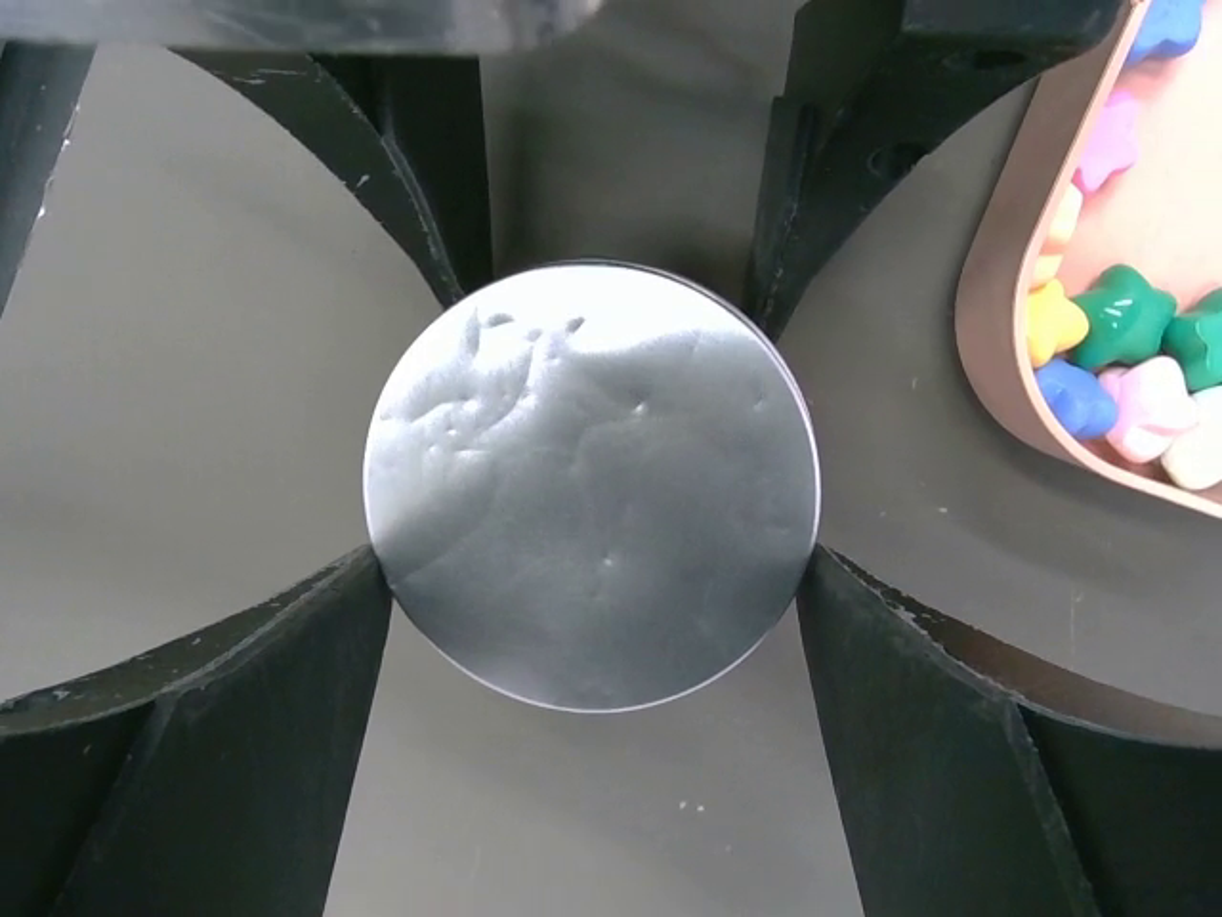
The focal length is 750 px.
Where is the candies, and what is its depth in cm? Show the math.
Position in the image: (1148, 405)
Opposite edges: (1138, 368), (1160, 455)
Size in the image = sqrt((1160 - 1138)^2 + (455 - 368)^2) = 90 px
Real size ≈ 2.0 cm
Distance = focal length * real size / size in the image = 750 * 2.0 / 90 = 16.7 cm
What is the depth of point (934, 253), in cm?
18.5
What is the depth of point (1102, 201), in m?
0.173
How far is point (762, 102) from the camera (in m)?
0.184
